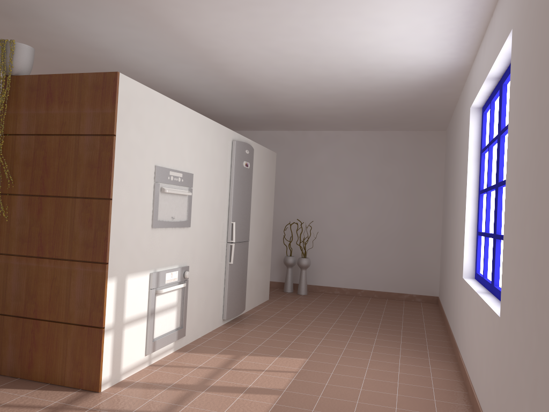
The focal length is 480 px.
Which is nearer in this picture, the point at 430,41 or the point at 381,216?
the point at 430,41

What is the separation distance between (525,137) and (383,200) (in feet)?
17.0

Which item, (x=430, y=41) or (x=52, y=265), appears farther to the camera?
(x=430, y=41)

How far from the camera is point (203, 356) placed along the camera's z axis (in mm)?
3787

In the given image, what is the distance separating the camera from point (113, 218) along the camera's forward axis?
2998mm

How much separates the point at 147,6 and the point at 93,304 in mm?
1977

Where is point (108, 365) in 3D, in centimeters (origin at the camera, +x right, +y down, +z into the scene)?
(-105, 101, 302)

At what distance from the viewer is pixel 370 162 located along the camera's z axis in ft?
23.6

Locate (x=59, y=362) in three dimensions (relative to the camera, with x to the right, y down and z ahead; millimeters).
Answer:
(-1369, 994, 3024)

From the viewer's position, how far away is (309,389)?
3.19 m

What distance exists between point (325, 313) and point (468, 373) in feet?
8.27

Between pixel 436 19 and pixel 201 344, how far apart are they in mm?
3122

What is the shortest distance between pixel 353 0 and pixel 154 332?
2673 mm

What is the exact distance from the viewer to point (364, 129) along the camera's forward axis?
7.11m

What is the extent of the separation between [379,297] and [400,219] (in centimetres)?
120

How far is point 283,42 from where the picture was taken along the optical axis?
12.1 feet

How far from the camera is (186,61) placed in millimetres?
4296

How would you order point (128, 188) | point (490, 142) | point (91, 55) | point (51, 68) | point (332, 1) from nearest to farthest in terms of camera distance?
point (332, 1), point (128, 188), point (490, 142), point (91, 55), point (51, 68)

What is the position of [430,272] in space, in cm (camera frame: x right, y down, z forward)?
(226, 96, 690)

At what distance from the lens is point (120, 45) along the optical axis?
3.97 meters

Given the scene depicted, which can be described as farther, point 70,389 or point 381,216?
point 381,216

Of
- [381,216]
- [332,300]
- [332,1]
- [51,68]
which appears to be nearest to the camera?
[332,1]

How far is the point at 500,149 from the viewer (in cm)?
311
